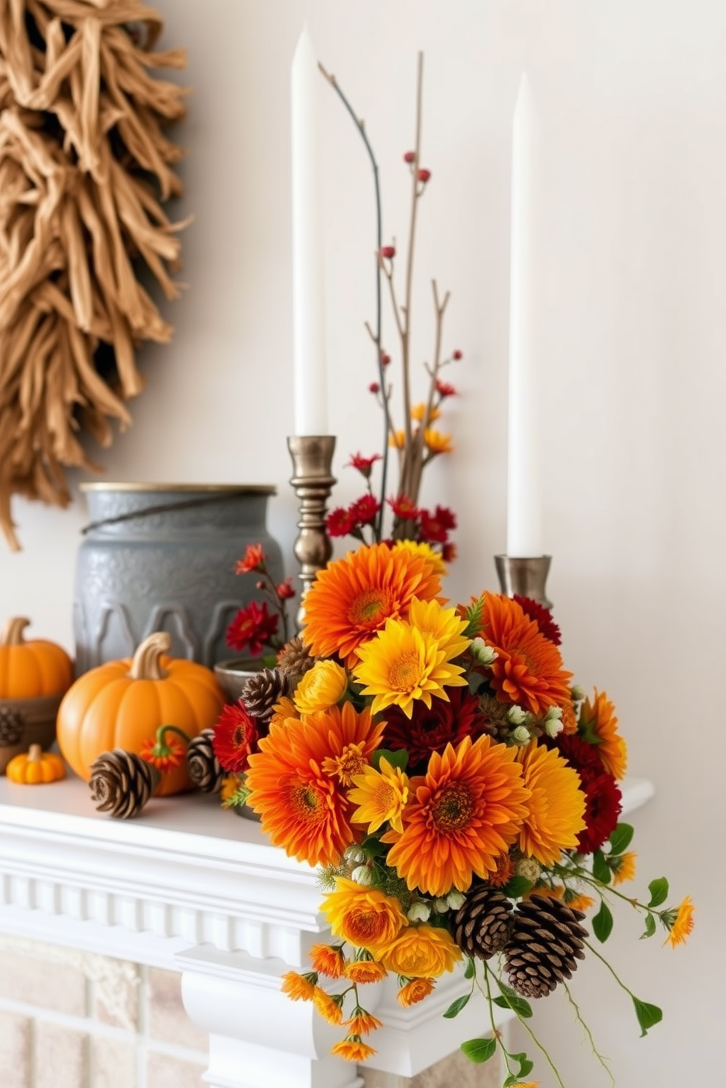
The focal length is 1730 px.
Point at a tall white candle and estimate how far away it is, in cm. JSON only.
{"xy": [524, 339], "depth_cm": 117.2}
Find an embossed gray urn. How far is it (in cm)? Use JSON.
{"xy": [167, 566], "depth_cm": 128.9}
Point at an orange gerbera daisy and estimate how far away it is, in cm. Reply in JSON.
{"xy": [459, 816], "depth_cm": 92.6}
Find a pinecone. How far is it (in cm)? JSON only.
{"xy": [543, 945], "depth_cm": 92.9}
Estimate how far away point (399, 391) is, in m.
1.34
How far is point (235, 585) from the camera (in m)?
1.30
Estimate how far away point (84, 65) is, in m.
1.35
